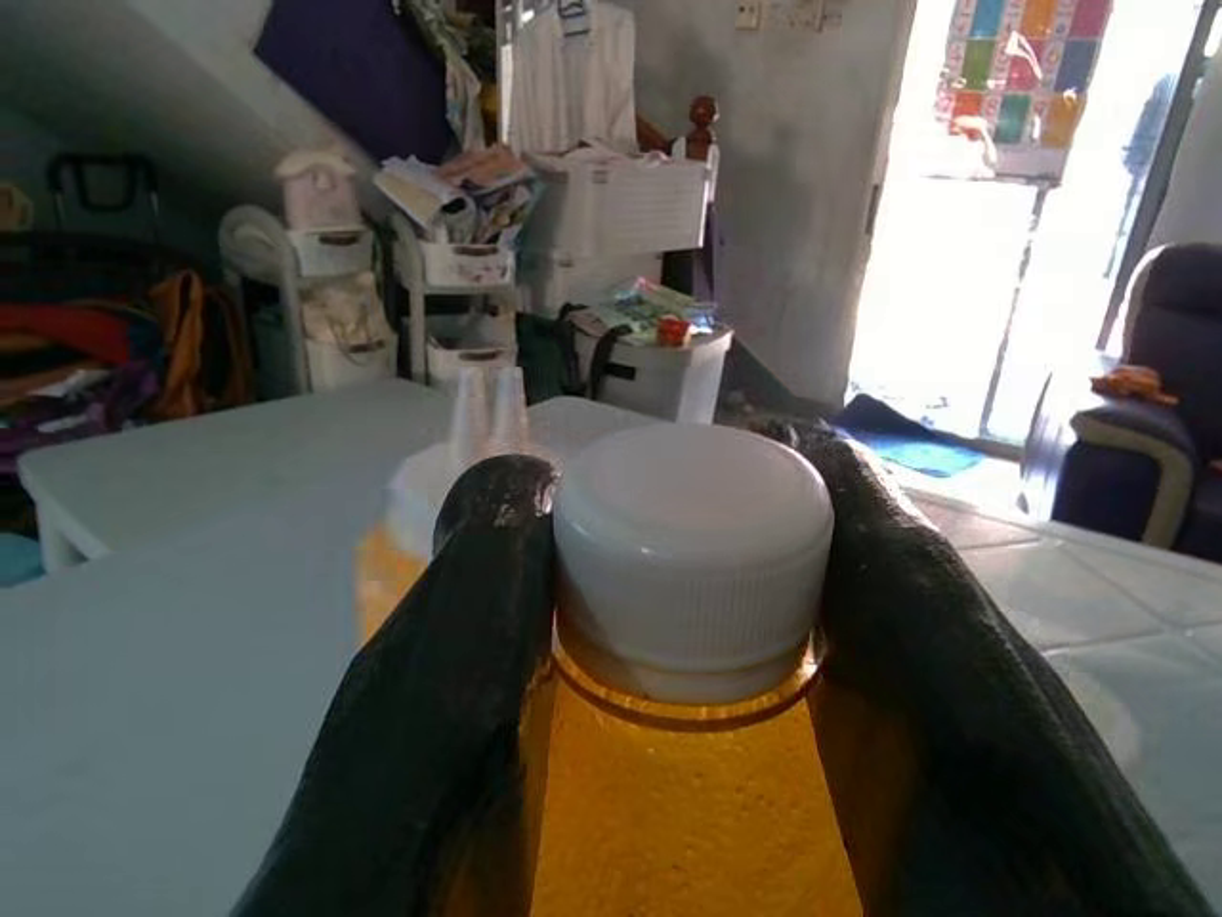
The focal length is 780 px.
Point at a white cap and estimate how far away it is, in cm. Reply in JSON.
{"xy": [694, 530], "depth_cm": 7.0}
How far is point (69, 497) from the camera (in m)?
1.06
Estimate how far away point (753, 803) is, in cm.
7.9
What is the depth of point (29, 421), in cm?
133.0
